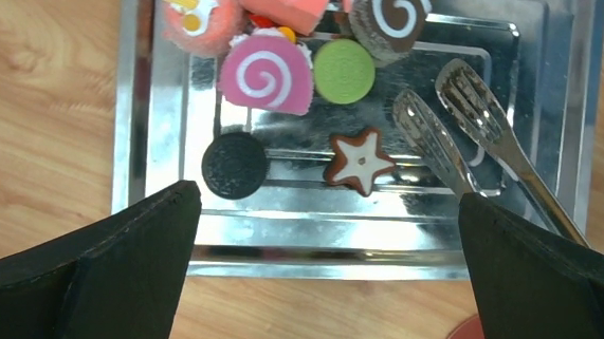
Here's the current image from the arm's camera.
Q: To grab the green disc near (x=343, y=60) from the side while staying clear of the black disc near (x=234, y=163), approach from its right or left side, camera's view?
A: right
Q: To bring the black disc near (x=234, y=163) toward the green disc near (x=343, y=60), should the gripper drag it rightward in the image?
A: yes
